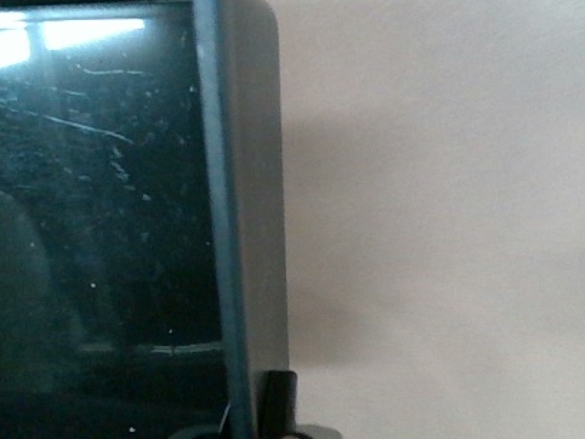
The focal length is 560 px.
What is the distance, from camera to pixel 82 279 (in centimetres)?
22.0

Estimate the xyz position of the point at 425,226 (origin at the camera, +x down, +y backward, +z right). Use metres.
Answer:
(0.003, -0.243, 0.059)

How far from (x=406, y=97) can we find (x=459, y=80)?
22mm

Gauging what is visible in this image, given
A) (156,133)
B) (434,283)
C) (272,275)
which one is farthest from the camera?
(434,283)

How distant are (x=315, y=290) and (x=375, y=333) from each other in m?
0.04

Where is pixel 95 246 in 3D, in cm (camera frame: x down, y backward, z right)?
(1.0, -21.4, -7.6)

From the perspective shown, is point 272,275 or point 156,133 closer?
point 272,275

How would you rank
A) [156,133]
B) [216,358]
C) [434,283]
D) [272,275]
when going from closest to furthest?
1. [272,275]
2. [156,133]
3. [216,358]
4. [434,283]

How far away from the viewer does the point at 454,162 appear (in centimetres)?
23.3

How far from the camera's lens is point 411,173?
238mm

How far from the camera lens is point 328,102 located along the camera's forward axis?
23.5 centimetres

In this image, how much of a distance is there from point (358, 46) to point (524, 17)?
66mm

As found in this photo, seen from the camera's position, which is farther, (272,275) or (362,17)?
(362,17)

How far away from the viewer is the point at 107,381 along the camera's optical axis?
0.23 metres

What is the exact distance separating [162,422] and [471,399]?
142 mm

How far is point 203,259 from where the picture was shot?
8.19 inches

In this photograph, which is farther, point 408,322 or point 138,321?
point 408,322

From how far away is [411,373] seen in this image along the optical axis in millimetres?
265

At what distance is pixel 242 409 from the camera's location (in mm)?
108

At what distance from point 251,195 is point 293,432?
56 mm

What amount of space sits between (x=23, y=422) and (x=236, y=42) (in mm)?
219

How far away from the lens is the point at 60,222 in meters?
0.21

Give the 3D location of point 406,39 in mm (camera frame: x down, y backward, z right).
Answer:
(-74, -222, 47)
